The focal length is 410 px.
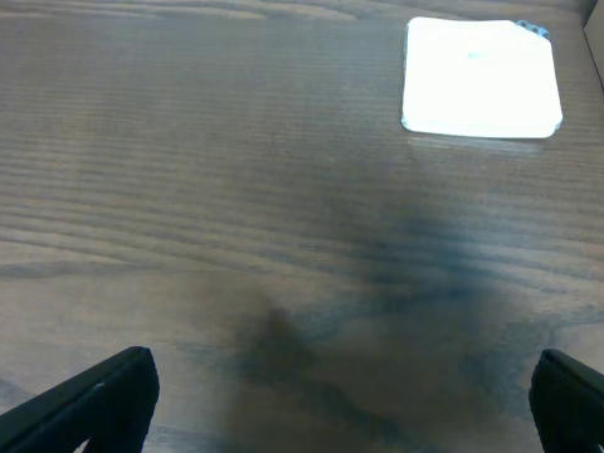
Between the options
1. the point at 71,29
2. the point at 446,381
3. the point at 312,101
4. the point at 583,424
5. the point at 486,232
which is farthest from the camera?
the point at 71,29

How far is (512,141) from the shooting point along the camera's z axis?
20.6 centimetres

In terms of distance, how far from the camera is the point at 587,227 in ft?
0.589

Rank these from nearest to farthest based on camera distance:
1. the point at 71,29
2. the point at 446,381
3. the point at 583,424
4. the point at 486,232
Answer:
the point at 583,424 < the point at 446,381 < the point at 486,232 < the point at 71,29

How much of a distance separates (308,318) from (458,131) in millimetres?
125

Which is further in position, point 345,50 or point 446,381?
point 345,50

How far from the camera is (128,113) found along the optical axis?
9.91 inches

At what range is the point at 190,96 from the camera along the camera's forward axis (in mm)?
252

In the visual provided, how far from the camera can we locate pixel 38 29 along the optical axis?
30.0 centimetres

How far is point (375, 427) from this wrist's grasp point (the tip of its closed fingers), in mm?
80

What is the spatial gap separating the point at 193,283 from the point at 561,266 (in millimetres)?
169

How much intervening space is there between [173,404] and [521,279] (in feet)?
0.520

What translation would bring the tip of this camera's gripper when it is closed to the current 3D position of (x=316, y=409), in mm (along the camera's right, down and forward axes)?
(-2, 40, 69)

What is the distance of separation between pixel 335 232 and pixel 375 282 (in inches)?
1.25

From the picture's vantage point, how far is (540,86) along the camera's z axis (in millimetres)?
205

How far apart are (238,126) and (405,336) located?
146mm

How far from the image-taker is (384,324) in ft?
0.572

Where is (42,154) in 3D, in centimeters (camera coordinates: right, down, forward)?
(-14.7, -4.1, 24.6)

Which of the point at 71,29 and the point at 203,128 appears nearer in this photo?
the point at 203,128

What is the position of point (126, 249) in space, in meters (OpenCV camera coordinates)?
(-0.086, 0.011, 0.210)

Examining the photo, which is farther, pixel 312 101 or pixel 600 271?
pixel 312 101

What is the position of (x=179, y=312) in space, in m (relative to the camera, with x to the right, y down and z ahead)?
(-0.055, 0.039, 0.191)

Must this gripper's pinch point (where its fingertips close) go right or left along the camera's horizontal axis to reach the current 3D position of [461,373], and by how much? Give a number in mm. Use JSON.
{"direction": "right", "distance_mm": 57}

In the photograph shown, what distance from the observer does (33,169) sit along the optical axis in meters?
0.242

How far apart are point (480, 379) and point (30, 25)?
36.0cm

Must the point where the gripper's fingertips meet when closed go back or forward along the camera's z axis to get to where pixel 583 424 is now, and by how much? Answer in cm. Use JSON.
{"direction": "back", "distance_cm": 2.4}

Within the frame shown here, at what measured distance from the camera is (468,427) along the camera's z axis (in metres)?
0.152
